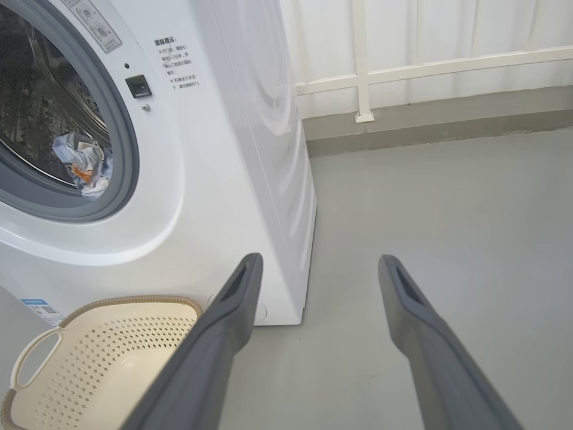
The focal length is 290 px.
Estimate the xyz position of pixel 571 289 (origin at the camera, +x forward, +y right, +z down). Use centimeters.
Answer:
(42.1, 45.9, 12.1)

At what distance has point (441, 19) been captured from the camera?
86.2 centimetres

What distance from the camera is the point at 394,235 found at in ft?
2.089

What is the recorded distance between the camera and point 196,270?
0.454 meters

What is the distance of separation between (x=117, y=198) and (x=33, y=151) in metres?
0.251

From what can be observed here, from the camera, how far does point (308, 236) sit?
0.622 m

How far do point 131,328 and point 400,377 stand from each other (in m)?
0.465

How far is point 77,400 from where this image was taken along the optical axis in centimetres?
49.7

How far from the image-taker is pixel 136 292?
517 mm

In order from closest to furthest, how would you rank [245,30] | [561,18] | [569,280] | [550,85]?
[245,30] < [569,280] < [561,18] < [550,85]

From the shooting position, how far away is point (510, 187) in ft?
2.164

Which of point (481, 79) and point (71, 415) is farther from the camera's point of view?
point (481, 79)

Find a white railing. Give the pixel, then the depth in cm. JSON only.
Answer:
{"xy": [467, 60], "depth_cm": 89.5}

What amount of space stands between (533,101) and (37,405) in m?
1.425

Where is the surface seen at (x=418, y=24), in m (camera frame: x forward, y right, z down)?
(0.868, 0.412, -0.599)

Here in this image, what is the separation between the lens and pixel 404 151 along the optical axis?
93.0 cm

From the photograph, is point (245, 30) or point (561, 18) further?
point (561, 18)

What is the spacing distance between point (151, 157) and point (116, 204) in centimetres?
10.6
